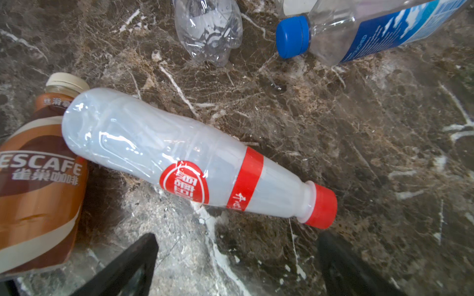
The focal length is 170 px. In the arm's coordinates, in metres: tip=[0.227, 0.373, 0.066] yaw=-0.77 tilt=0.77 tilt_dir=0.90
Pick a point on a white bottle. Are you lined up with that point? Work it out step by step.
White bottle: pixel (133, 143)
Where the gripper would land if lowered straight down: (241, 226)
Gap right in the picture ~ -0.071 m
Gap up in the picture ~ 0.056 m
Picture right, in the arm's axes = (cos(yaw), sin(yaw)) = (cos(-0.77), sin(-0.77)) = (0.718, -0.696)
Picture up, in the arm's axes = (-sin(yaw), cos(yaw)) = (0.696, 0.718)
Move = gap right * picture right + gap up * picture up = -0.071 * (0.718, -0.696) + 0.056 * (0.696, 0.718) = (-0.012, 0.090) m
Target = tip + move = (0.227, 0.373) + (-0.012, 0.090) = (0.215, 0.463) m
Length of the move = sqrt((-0.012)**2 + 0.090**2) = 0.091 m
Lined up (within 0.02 m)? 0.091 >= 0.02, so no
